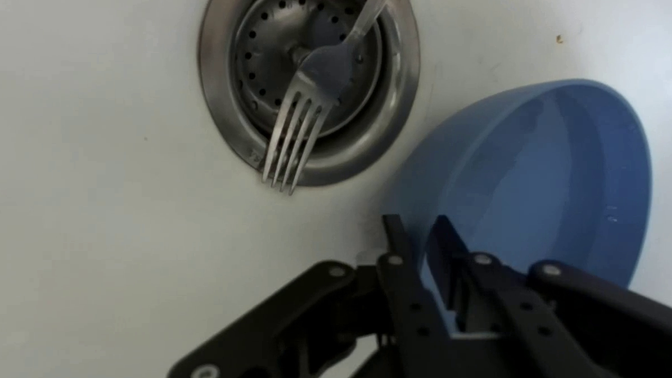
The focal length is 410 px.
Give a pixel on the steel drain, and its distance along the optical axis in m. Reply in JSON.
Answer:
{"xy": [273, 69], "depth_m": 0.189}

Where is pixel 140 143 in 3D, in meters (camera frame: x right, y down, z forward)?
(-0.075, -0.017, 0.160)

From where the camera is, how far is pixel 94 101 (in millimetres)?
148

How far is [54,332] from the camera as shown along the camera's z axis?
0.16m

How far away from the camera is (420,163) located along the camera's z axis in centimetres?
18.3

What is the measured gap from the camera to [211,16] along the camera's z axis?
16.2cm

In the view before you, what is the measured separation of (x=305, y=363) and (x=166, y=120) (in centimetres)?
10.9

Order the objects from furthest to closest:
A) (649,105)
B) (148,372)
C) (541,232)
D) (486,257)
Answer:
(649,105) → (541,232) → (148,372) → (486,257)

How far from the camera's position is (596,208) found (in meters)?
0.24

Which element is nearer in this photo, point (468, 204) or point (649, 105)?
point (468, 204)

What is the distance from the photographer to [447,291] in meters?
0.14

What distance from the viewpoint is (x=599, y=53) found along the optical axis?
0.27 meters

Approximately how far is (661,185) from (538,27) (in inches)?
6.26

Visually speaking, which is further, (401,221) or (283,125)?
(283,125)

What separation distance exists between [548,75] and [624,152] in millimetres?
70

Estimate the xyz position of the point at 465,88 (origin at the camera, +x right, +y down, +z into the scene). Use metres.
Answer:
(0.074, -0.057, 0.234)

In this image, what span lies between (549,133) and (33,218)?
240 mm

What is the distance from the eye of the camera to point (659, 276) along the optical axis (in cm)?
30.2
